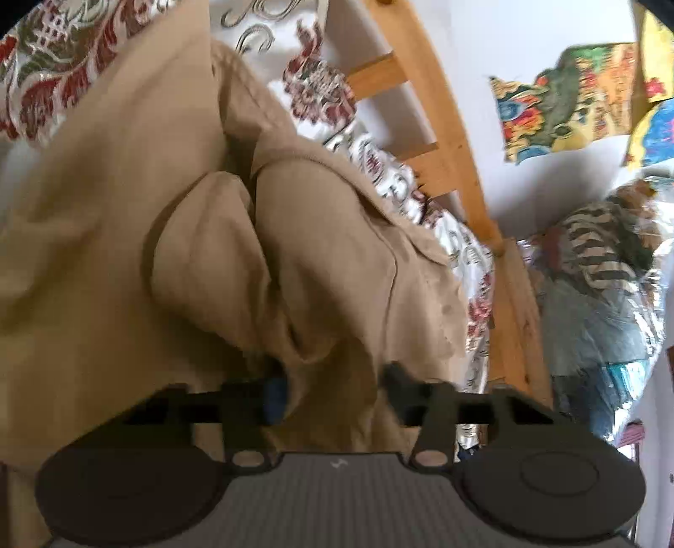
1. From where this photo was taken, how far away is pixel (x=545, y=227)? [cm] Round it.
76 centimetres.
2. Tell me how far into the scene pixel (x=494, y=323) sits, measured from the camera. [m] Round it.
0.68 metres.
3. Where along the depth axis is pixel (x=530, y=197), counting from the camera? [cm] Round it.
67 centimetres.
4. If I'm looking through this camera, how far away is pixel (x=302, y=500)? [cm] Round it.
5 centimetres.
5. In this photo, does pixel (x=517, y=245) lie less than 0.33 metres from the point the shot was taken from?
No.
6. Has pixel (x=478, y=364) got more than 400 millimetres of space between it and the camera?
Yes.
